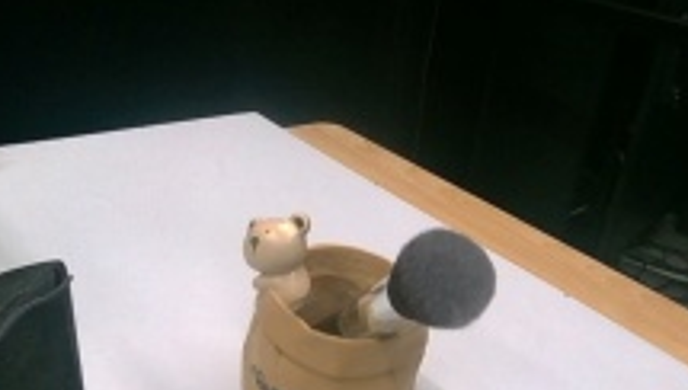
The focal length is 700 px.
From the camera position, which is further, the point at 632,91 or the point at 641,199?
the point at 641,199

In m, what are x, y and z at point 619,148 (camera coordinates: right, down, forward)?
(0.632, -0.105, 1.594)

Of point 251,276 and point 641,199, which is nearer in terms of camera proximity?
point 251,276

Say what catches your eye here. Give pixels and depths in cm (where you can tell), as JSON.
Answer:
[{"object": "makeup brush", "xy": [424, 282]}, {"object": "small tan bag-shaped holder", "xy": [334, 372], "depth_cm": 27.7}]

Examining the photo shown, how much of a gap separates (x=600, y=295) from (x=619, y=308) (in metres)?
0.018

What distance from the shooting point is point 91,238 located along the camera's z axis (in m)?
0.472

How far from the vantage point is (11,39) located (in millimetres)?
1107

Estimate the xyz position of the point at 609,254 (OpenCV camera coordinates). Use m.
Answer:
(0.697, 0.156, 1.805)

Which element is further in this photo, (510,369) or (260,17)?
(260,17)

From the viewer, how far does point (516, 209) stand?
1.800 meters

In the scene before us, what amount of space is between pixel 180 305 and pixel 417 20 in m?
1.289

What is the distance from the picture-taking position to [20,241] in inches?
17.95

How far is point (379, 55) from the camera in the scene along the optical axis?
162.6 cm

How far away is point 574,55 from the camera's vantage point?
62.39 inches

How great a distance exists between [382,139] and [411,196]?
1.083 meters

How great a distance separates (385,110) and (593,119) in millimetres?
482

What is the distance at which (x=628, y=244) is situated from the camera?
192.4cm

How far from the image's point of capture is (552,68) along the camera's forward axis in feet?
5.332
